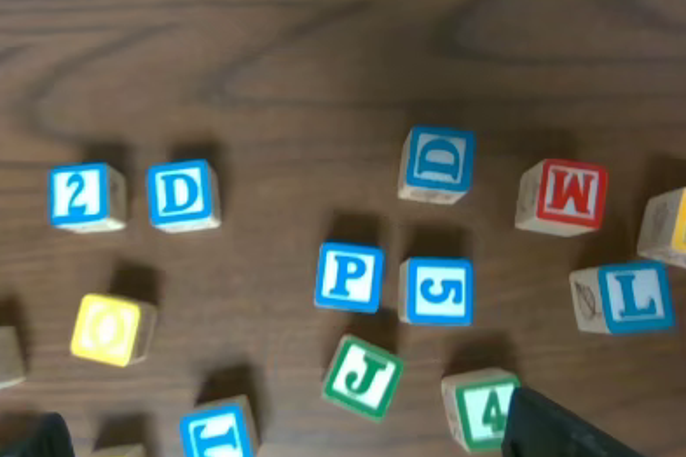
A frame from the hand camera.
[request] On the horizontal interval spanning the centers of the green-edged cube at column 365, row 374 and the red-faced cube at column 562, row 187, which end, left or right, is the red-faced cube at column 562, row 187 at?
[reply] right
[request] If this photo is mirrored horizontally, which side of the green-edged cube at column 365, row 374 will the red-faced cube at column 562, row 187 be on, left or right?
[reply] left
